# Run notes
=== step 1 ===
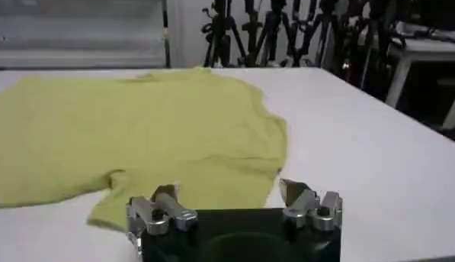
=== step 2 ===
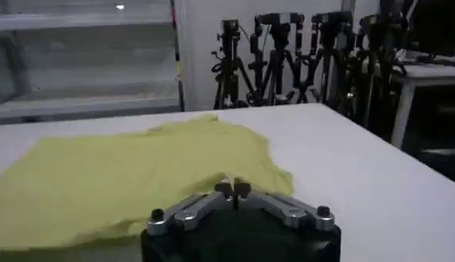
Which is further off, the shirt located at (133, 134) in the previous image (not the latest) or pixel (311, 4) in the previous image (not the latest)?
Pixel (311, 4) in the previous image (not the latest).
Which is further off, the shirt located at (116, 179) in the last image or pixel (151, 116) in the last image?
Pixel (151, 116) in the last image.
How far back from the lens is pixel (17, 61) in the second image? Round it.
~1.37m.
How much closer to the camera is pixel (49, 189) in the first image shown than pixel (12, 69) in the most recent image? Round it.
1.10m.
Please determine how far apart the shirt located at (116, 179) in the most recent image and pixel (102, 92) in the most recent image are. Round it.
~1.06m.
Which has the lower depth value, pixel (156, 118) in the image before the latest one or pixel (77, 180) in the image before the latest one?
Pixel (77, 180) in the image before the latest one.
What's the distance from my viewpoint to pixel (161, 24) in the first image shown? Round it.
~1.36m.
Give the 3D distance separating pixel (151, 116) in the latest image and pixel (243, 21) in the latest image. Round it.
~1.14m.
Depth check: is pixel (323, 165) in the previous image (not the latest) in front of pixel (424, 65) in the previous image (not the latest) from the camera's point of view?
Yes.
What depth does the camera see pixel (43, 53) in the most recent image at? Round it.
~1.39m.
